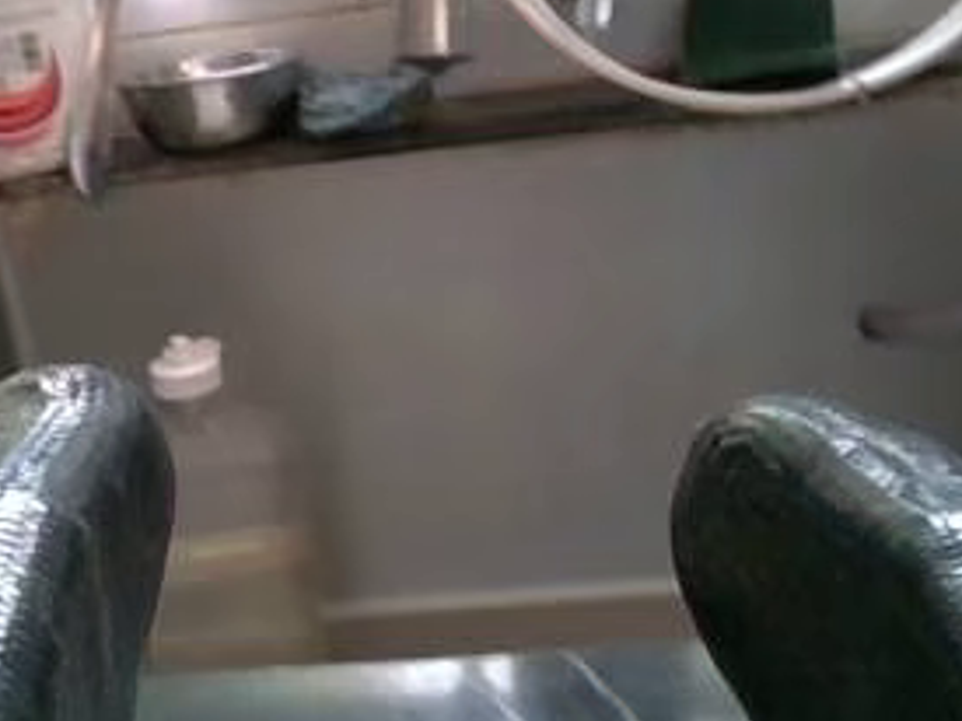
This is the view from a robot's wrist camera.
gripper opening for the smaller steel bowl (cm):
3.9
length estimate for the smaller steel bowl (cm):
7.0
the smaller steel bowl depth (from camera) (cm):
60.2
